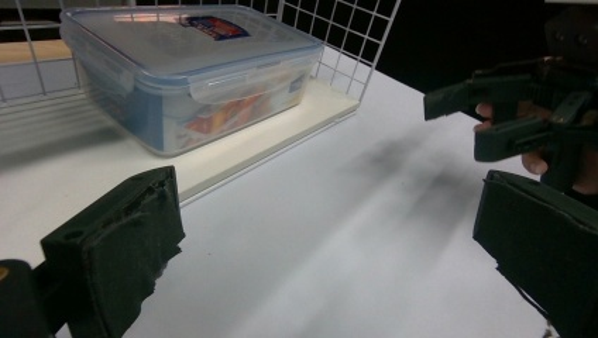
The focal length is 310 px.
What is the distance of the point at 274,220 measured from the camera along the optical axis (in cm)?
22.6

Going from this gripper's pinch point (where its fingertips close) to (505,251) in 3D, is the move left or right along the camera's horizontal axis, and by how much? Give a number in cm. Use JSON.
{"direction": "right", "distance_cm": 4.6}

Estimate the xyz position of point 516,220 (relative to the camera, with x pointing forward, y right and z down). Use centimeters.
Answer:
(7.8, 5.6, 1.3)

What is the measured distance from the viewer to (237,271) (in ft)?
0.617

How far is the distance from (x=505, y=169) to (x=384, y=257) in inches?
9.82

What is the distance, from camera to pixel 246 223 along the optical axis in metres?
0.218

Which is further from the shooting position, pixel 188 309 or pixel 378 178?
pixel 378 178

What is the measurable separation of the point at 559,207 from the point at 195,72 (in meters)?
0.201

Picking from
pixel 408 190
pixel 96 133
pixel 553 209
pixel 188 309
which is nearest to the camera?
pixel 553 209

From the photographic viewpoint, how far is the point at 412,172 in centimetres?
31.9

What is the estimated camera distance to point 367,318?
0.603 feet

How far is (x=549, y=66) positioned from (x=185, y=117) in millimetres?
276

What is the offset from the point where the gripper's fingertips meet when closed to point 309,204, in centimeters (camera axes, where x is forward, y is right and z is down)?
(13.3, -0.1, 2.1)

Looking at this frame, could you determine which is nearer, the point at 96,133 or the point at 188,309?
the point at 188,309

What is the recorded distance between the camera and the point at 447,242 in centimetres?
25.0

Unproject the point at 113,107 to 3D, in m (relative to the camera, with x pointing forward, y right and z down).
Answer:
(0.241, -0.147, -0.049)

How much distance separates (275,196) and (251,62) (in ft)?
0.350

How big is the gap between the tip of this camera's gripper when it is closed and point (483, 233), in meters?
0.052

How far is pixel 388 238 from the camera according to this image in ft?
0.785

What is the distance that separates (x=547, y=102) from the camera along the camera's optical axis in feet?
0.758

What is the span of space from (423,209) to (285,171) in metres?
0.130

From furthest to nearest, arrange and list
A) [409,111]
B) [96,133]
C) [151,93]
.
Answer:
[409,111], [96,133], [151,93]

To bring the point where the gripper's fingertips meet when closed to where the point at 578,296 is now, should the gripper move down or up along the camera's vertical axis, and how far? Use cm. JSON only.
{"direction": "down", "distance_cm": 2.0}

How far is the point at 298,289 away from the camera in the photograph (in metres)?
0.188

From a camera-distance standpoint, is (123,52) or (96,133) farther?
(96,133)

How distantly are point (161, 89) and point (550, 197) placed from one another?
7.93 inches

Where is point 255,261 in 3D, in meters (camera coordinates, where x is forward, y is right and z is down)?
(0.197, -0.028, 0.059)
